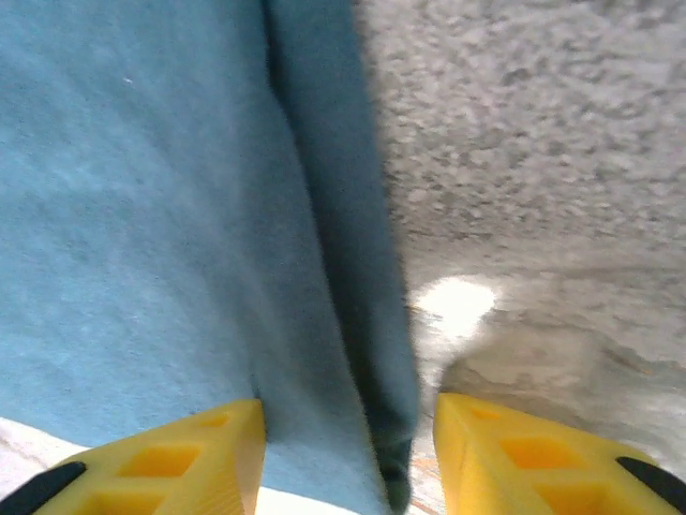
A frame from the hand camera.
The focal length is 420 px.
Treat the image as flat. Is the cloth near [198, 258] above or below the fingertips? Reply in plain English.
In the image, the cloth near [198, 258] is above the fingertips.
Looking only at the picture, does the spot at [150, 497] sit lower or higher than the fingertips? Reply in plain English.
In the picture, the spot at [150, 497] appears lower than the fingertips.
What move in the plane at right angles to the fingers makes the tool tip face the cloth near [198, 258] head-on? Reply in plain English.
You'd go 3.3 centimeters to the left and 3.3 centimeters up.
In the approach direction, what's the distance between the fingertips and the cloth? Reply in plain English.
Around 1.4 centimeters to go.
